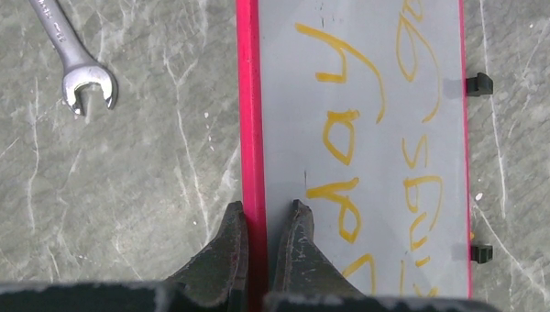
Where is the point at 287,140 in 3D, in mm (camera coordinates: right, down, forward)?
(5, -5, 142)

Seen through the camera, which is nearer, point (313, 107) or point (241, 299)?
point (241, 299)

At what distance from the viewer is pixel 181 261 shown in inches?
13.71

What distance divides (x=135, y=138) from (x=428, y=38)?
249 millimetres

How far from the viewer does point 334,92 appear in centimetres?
17.2

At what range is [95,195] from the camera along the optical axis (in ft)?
1.13

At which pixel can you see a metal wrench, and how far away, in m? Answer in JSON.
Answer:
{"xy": [59, 32], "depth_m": 0.342}

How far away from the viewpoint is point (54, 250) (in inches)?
13.50

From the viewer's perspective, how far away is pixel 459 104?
12.42 inches

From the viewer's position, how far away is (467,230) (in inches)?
12.79

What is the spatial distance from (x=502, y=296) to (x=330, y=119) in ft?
1.03

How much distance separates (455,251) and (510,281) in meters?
0.12

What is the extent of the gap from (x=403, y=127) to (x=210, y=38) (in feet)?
0.66

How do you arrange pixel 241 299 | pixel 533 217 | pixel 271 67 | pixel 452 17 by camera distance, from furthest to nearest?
pixel 533 217
pixel 452 17
pixel 271 67
pixel 241 299

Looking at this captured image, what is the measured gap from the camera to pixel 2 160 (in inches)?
13.49

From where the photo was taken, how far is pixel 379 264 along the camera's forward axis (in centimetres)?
19.9

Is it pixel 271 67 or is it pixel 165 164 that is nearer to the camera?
pixel 271 67

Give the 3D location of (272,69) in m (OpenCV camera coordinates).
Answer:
(-0.001, -0.030, 0.138)
